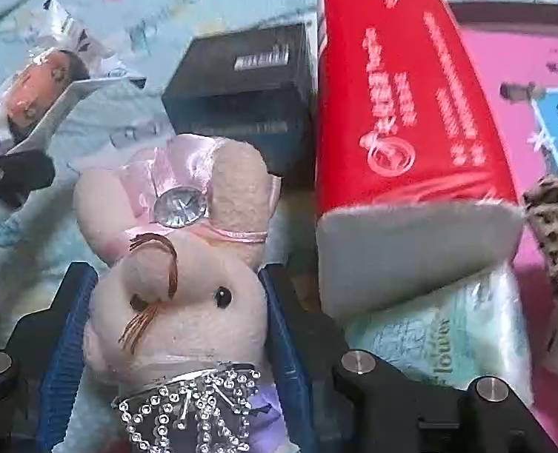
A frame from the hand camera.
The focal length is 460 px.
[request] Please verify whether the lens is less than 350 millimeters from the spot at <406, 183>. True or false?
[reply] True
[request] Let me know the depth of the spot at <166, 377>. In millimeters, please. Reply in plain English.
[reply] Around 94 millimeters.
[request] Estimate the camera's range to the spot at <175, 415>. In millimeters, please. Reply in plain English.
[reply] The camera is 92 millimeters from the spot at <175, 415>.
